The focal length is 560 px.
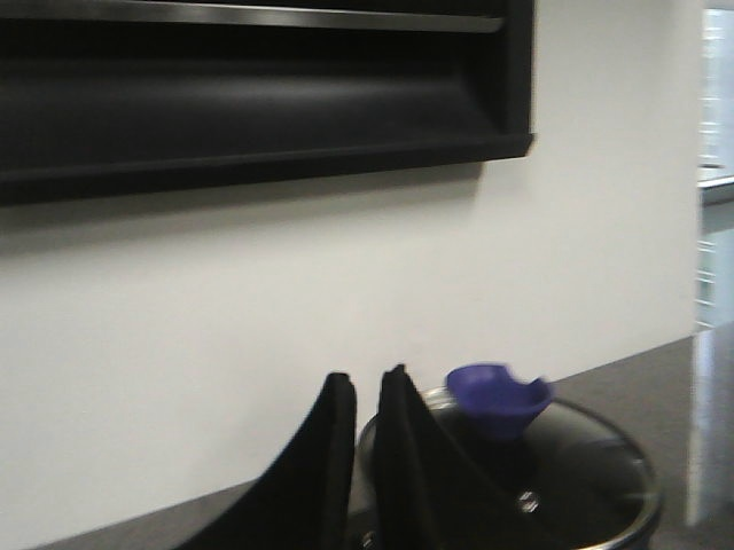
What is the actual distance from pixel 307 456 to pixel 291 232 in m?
0.468

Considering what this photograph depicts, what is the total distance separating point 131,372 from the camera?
0.496 m

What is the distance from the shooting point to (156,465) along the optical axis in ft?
1.717

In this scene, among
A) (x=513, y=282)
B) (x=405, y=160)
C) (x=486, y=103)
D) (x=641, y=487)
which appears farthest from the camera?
(x=513, y=282)

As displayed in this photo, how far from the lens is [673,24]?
69.2 cm

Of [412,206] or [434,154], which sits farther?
[412,206]

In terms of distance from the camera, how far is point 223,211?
504mm

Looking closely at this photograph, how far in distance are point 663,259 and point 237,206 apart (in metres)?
0.600

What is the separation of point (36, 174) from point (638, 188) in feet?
2.211

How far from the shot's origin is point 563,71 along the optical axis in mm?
637

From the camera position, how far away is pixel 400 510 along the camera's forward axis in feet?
0.234

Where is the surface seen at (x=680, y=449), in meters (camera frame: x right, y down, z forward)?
(0.318, 0.201, 0.580)

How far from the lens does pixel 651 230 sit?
76.8 cm

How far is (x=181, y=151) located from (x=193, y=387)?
0.226 m

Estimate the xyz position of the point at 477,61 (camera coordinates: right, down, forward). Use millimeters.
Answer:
(109, -190, 564)

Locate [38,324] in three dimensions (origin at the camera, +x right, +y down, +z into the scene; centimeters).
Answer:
(-26.3, 5.8, 45.6)

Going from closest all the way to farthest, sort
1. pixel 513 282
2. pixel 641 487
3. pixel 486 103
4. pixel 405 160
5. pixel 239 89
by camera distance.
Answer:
pixel 641 487 < pixel 239 89 < pixel 405 160 < pixel 486 103 < pixel 513 282

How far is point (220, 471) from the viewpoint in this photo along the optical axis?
1.812 ft

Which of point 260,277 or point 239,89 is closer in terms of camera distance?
point 239,89

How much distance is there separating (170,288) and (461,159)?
11.37 inches

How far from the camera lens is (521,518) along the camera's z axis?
0.206 ft

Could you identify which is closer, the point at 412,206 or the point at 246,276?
the point at 246,276

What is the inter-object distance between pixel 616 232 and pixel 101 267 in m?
0.606
